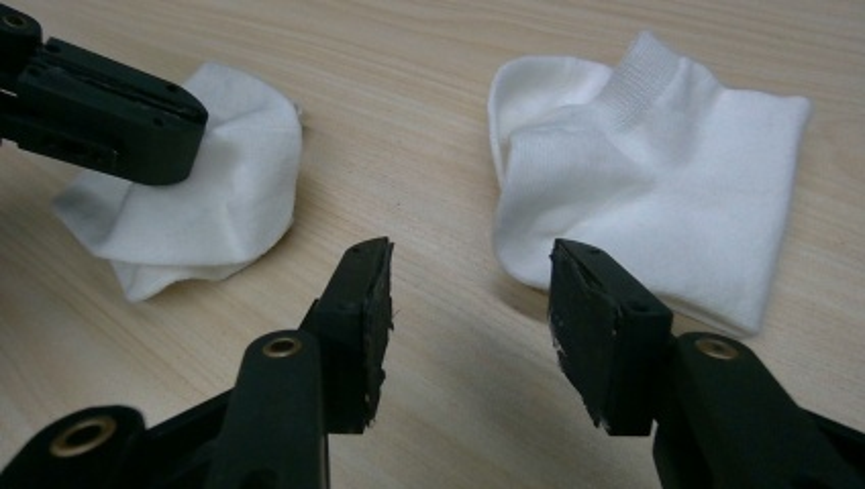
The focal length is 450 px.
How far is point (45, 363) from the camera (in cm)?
14.4
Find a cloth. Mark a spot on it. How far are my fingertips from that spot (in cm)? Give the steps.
Where the fingertips would meet: at (466, 270), depth ≈ 11.2 cm
Cloth: at (643, 153), depth ≈ 13.5 cm
Forward = object depth - fingertip depth = 13.5 - 11.2 = 2.3 cm
Right of the fingertips ≈ 5.6 cm
Down from the fingertips ≈ -3.4 cm
Distance = sqrt(forward^2 + right^2 + down^2) = sqrt(2.3^2 + 5.6^2 + (-3.4)^2) = 6.9 cm
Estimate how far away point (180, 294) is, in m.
0.151
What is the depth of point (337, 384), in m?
0.070
